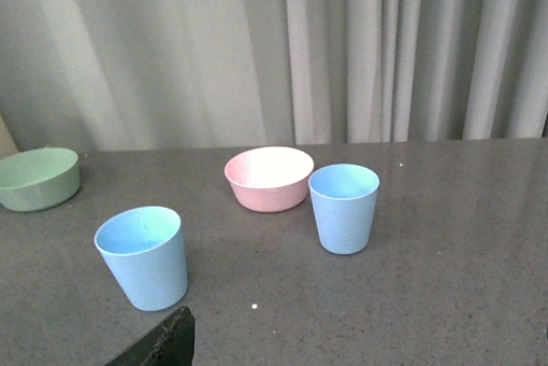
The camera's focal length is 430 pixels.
Input: Width of the cup near (130, 255) greater than 0.1 meters?
Output: nope
Input: Which of the green bowl near (29, 191) or the cup near (130, 255) is the shorter distance from the camera?
Output: the cup
Input: How long is the cup near (130, 255)?
Output: 0.102 meters
